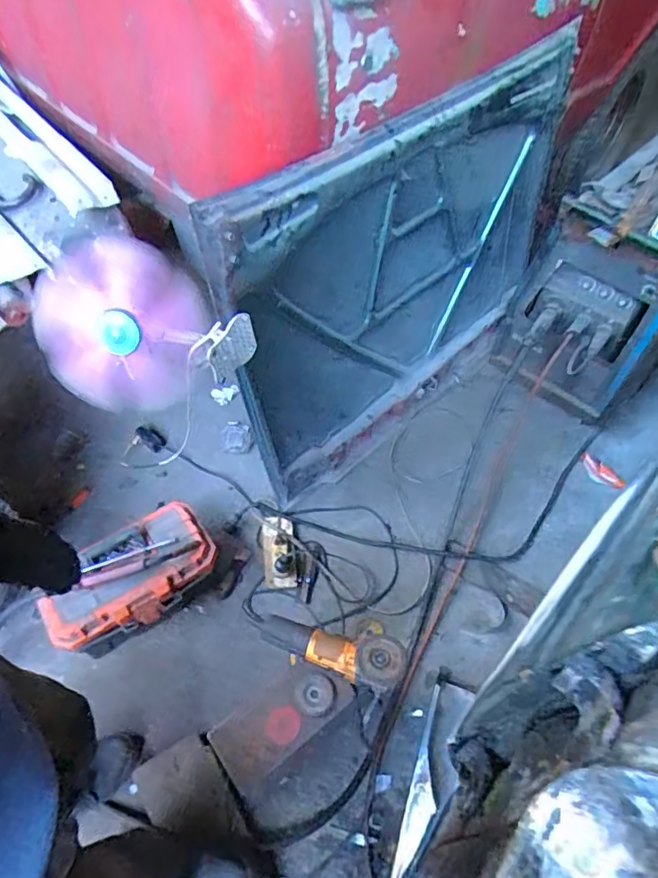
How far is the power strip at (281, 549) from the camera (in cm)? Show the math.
Edges: (274, 516), (282, 589)
Actual span ≈ 19.5 cm
Span in pixels = √((282 − 274)² + (589 − 516)²) = 73 px
Focal length ≈ 560 px
Depth = focal length × actual span / span in pixels = 560 × 19.5 / 73 = 149.6 cm
